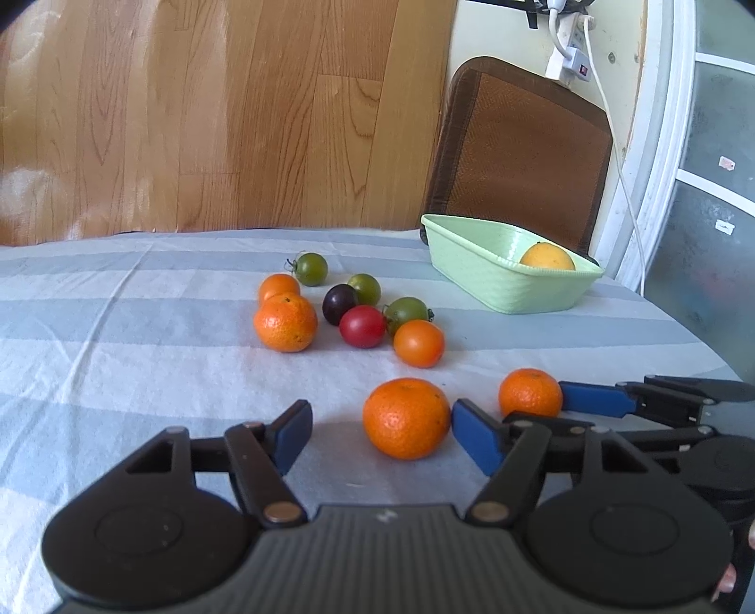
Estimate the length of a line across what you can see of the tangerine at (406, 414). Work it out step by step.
Actual span: about 3.8 cm
Edge pixels: (404, 460), (408, 377)
Apparent span = sqrt((408 - 404)^2 + (460 - 377)^2) = 83 px
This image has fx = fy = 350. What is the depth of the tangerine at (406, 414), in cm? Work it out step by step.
Distance = focal length * actual span / apparent span = 350 * 3.8 / 83 = 16.0 cm
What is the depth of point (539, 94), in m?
0.424
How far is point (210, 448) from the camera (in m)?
0.088
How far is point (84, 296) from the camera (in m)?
0.217
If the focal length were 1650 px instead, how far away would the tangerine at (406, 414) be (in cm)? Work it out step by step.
Distance = focal length * actual span / apparent span = 1650 * 3.8 / 83 = 75.5 cm
